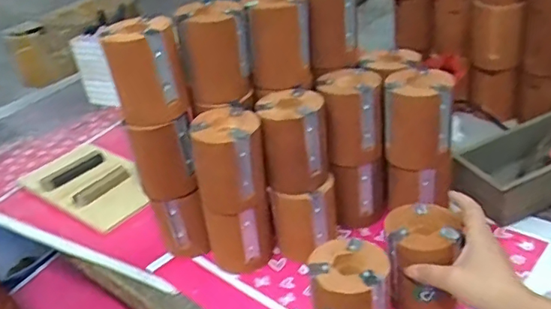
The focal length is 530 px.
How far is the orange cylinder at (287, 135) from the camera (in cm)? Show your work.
Edges: (285, 89), (303, 193)
Real size ≈ 12.5 cm
Size in pixels = √((303 − 285)² + (193 − 89)²) = 106 px
Distance from the camera = focal length × real size ÷ size in pixels = 530 × 12.5 ÷ 106 = 62.5 cm
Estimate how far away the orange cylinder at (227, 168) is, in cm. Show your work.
Edges: (223, 107), (231, 215)
Real size ≈ 12.4 cm
Size in pixels = √((231 − 223)² + (215 − 107)²) = 108 px
Distance from the camera = focal length × real size ÷ size in pixels = 530 × 12.4 ÷ 108 = 60.9 cm
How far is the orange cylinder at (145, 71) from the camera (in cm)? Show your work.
Edges: (138, 18), (165, 123)
Real size ≈ 12.1 cm
Size in pixels = √((165 − 138)² + (123 − 18)²) = 108 px
Distance from the camera = focal length × real size ÷ size in pixels = 530 × 12.1 ÷ 108 = 59.4 cm
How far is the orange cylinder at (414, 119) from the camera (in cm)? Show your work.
Edges: (417, 69), (417, 170)
Real size ≈ 12.2 cm
Size in pixels = 170 − 69 = 101 px
Distance from the camera = focal length × real size ÷ size in pixels = 530 × 12.2 ÷ 101 = 64.0 cm
